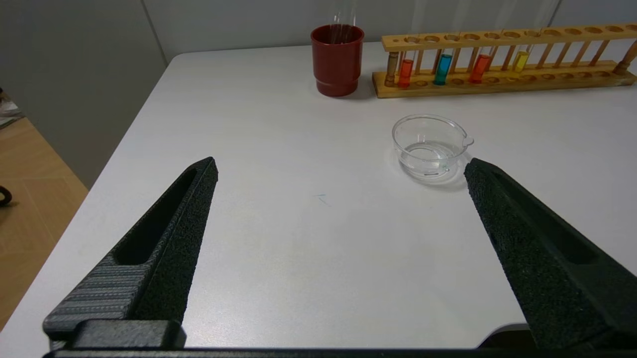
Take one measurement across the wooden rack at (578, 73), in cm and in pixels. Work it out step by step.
Actual size ≈ 9.3 cm
Edges: (503, 30), (506, 91)
Size in pixels = √((506 - 503)² + (91 - 30)²) = 61 px
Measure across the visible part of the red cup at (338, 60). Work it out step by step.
Actual size ≈ 7.3 cm
Edges: (313, 60), (361, 60)
Size in pixels = 361 - 313 = 48 px
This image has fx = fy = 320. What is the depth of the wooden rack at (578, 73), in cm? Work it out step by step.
Distance = focal length · actual size / size in pixels = 320 · 9.3 / 61 = 48.8 cm
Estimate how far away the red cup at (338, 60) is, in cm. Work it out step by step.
Distance = focal length · actual size / size in pixels = 320 · 7.3 / 48 = 48.7 cm
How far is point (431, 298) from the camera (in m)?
0.28
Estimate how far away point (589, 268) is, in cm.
7.2
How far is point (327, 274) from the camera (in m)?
0.31
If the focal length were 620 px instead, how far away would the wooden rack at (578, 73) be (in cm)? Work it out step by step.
Distance = focal length · actual size / size in pixels = 620 · 9.3 / 61 = 94.5 cm
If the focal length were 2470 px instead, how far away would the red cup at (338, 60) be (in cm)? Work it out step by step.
Distance = focal length · actual size / size in pixels = 2470 · 7.3 / 48 = 375.6 cm
